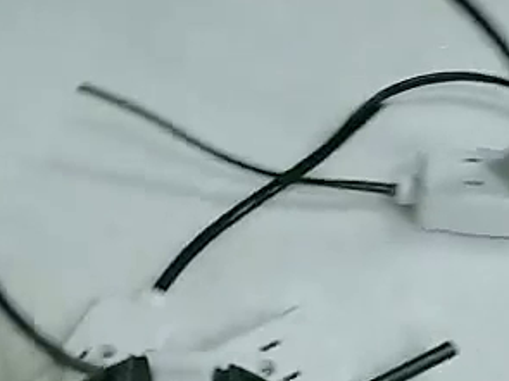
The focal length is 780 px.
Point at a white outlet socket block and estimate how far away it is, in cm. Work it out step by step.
Position in the image: (466, 195)
Opposite edges: (483, 234), (489, 150)
Apparent span = √((489 - 483)² + (234 - 150)²) = 84 px
Actual span ≈ 3.2 cm
Distance = focal length × actual span / apparent span = 780 × 3.2 / 84 = 29.7 cm
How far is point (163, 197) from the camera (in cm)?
31.8
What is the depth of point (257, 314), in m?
0.280
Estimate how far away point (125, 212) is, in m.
0.315
